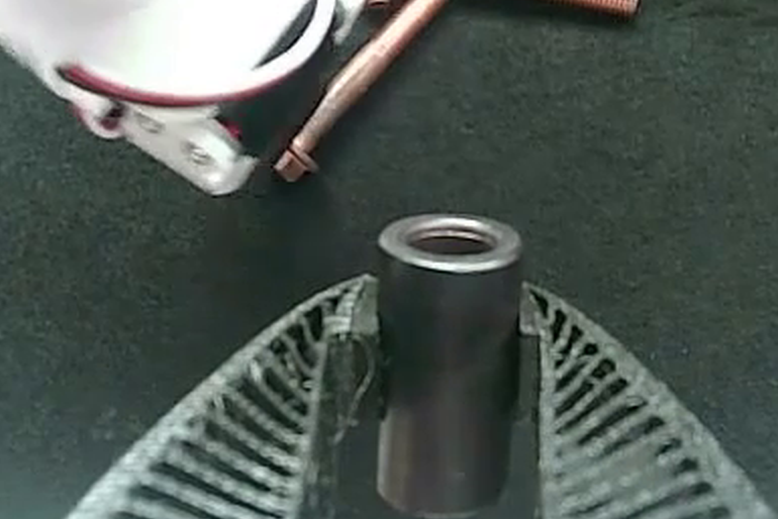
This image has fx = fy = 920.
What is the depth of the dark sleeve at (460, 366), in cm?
12.2
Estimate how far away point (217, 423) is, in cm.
9.7
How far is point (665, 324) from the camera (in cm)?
25.3
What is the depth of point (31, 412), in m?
0.275
